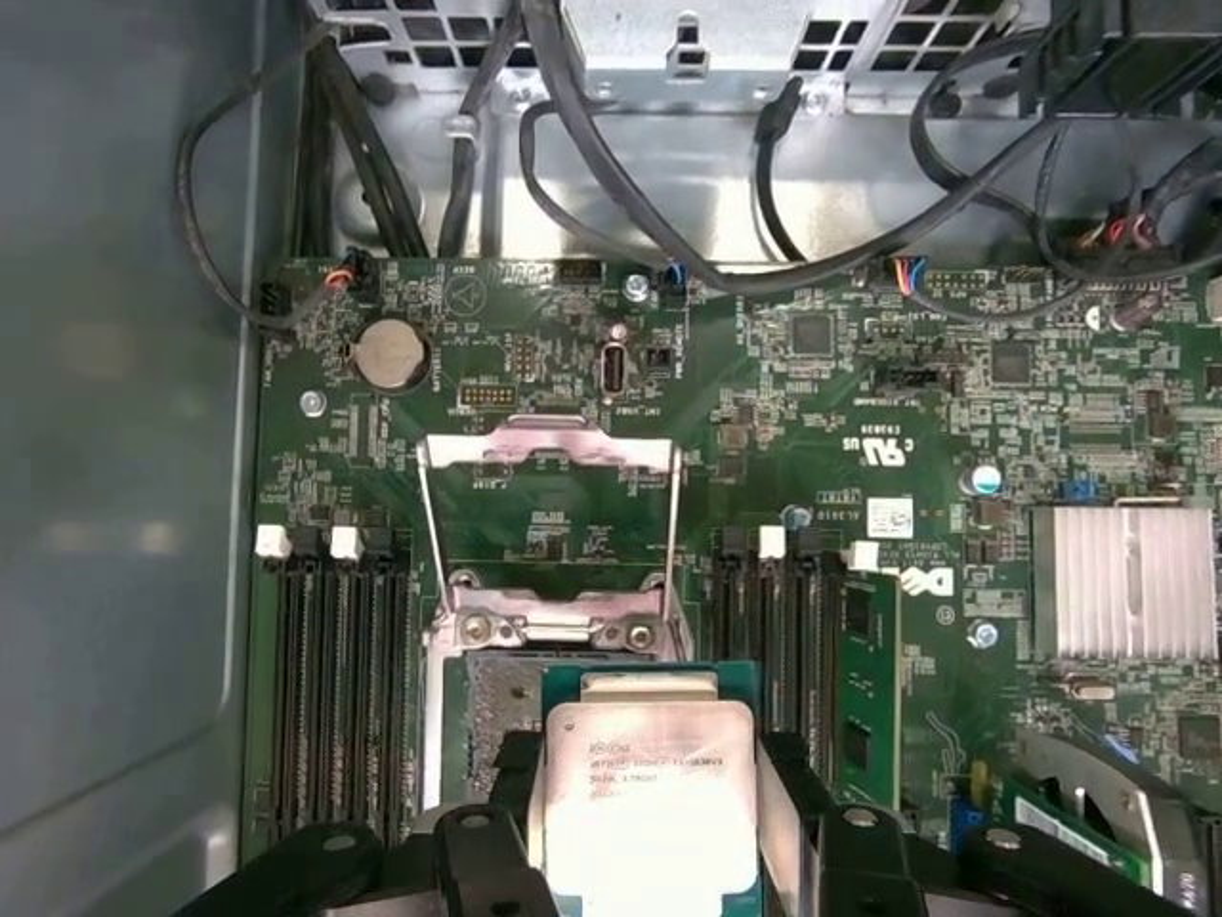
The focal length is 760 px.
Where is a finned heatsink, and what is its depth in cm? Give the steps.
Pixel: (1119, 585)
Edge pixels: (1125, 507), (1125, 658)
Size in the image = 658 - 507 = 151 px
Physical size ≈ 4.1 cm
Distance = focal length * physical size / size in the image = 760 * 4.1 / 151 = 20.6 cm
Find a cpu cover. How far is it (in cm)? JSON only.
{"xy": [548, 451], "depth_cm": 21.6}
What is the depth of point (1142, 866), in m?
0.144
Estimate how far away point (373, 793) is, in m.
0.214
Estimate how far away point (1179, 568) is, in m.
0.203
